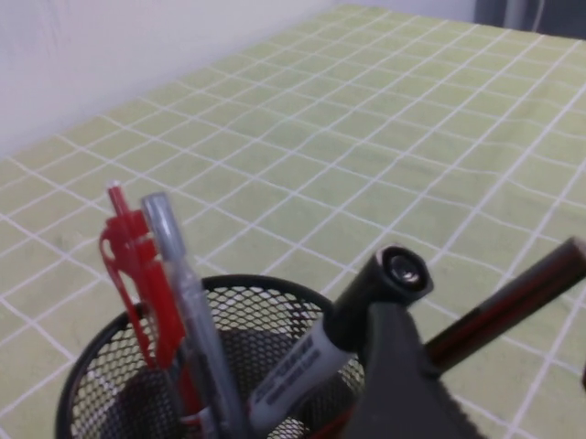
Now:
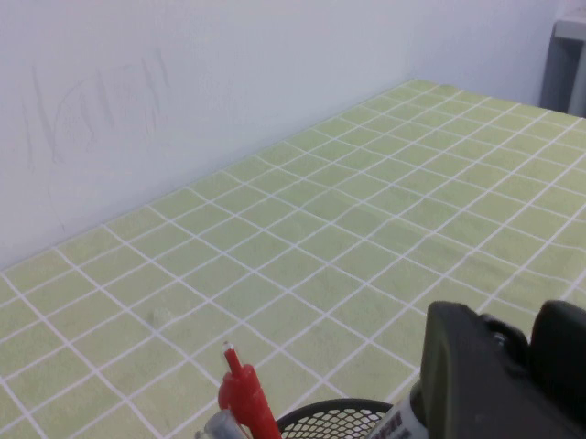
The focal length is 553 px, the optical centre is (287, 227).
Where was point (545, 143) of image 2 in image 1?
[474, 53]
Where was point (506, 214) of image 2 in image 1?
[436, 119]
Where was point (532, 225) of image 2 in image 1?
[462, 127]
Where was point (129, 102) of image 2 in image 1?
[24, 18]
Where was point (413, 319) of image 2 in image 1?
[342, 222]
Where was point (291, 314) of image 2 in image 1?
[215, 227]
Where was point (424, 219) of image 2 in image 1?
[353, 130]
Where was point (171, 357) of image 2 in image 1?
[83, 278]
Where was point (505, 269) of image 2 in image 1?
[436, 169]
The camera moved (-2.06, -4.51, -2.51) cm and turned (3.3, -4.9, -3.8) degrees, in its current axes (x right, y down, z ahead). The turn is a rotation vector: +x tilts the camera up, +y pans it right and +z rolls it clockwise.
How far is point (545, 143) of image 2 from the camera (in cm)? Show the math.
In image 1: (474, 53)
Lens distortion: small
With the camera's turn undone = (474, 53) rotated by (-3.3, 4.9, 3.8) degrees = (535, 97)
Shift in y = 97 − 143 = -46 px
Pixels from centre = 97 − 227 = -130 px
Depth = (focal length × move down − pixels from centre × move ahead) ÷ shift = (553 × (-4.51) − (-130) × (-2.51)) ÷ (-46) = (-2494.03 − 326.3) ÷ (-46) = -2820.33 ÷ (-46) = 61.3 cm
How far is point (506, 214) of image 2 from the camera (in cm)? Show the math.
In image 1: (436, 119)
Lens distortion: small
With the camera's turn undone = (436, 119) rotated by (-3.3, 4.9, 3.8) degrees = (492, 161)
Shift in y = 161 − 214 = -53 px
Pixels from centre = 161 − 227 = -66 px
Depth = (focal length × move down − pixels from centre × move ahead) ÷ shift = (553 × (-4.51) − (-66) × (-2.51)) ÷ (-53) = (-2494.03 − 165.66) ÷ (-53) = -2659.69 ÷ (-53) = 50.2 cm
